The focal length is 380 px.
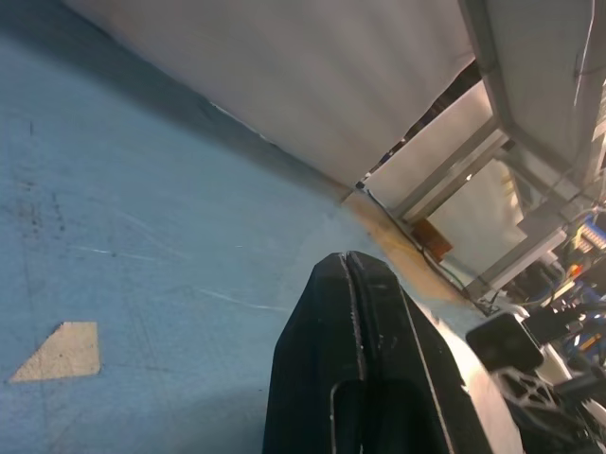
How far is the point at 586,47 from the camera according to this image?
517 mm

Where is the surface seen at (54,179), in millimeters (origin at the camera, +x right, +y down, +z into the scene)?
(-139, -31, 202)

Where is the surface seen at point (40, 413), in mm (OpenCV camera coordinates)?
(-84, 57, 116)

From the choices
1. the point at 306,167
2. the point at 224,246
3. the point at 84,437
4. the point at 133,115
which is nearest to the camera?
the point at 84,437

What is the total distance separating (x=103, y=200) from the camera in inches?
8.63

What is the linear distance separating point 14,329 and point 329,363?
12.8 centimetres

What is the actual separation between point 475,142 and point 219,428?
1220 millimetres

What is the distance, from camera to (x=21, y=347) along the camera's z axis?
0.127 meters

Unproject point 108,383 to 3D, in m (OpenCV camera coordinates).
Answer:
(-0.074, 0.056, 0.139)

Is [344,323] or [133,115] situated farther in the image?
[133,115]

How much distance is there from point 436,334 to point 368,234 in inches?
26.74

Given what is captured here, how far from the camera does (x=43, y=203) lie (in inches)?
7.20

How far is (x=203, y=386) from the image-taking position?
0.559 feet

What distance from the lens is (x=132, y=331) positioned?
0.541ft

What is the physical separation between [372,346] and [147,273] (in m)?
0.166

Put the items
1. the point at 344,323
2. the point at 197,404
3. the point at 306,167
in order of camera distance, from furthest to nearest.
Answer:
the point at 306,167
the point at 197,404
the point at 344,323

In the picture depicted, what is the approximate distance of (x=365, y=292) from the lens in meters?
0.075

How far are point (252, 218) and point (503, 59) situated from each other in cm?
65.8

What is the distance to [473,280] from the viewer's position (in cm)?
105.8

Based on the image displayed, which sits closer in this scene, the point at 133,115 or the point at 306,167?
the point at 133,115

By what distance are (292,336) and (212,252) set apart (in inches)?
8.08

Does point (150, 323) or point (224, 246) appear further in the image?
point (224, 246)

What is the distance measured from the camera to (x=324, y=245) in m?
0.476
